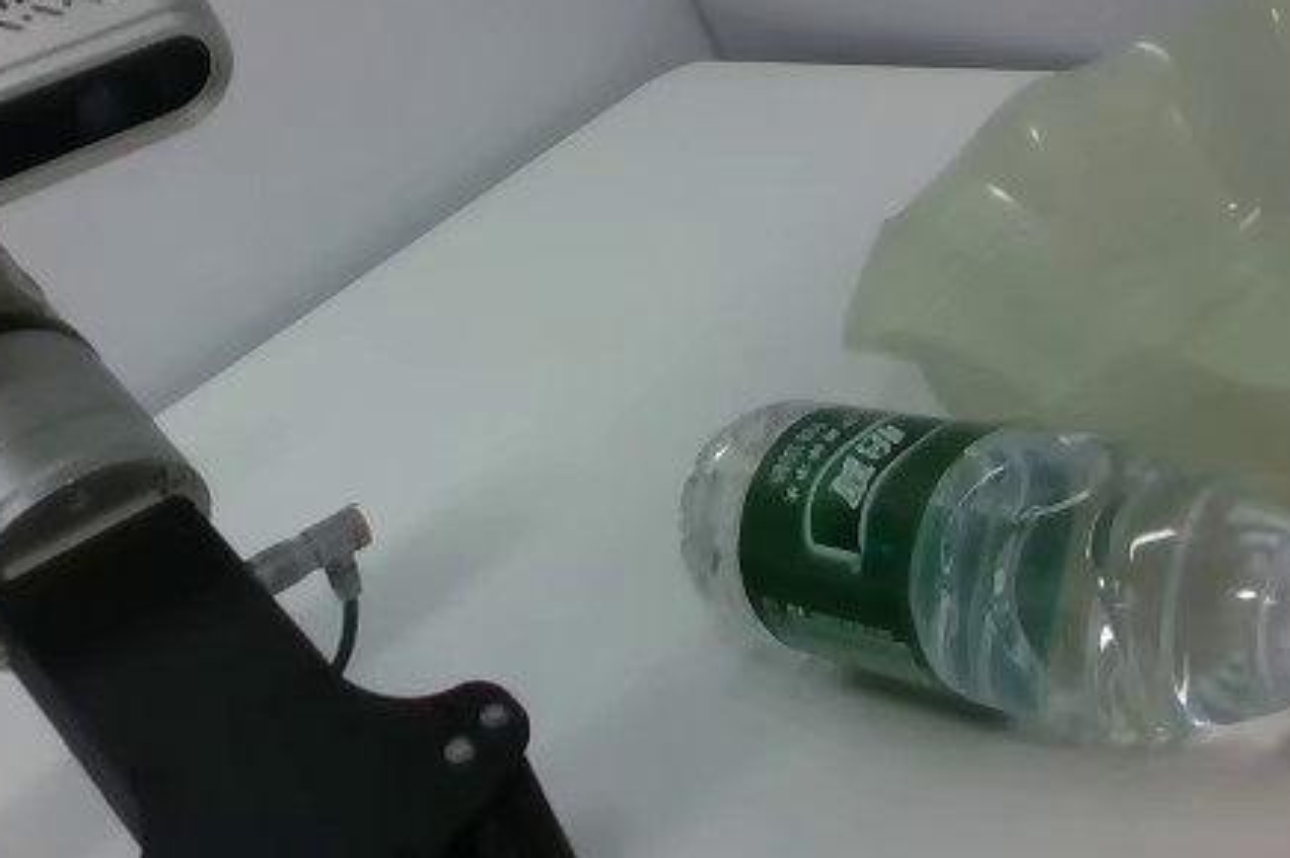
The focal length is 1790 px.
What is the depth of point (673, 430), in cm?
57.8
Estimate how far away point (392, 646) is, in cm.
54.6
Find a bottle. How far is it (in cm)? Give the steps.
Position in the image: (1105, 593)
Opposite edges: (1035, 729), (1128, 451)
Span in pixels = sqrt((1128 - 1035)**2 + (729 - 451)**2) = 293 px
Actual span ~ 5.7 cm
Depth = focal length * actual span / span in pixels = 1790 * 5.7 / 293 = 34.8 cm
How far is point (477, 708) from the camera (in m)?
0.309
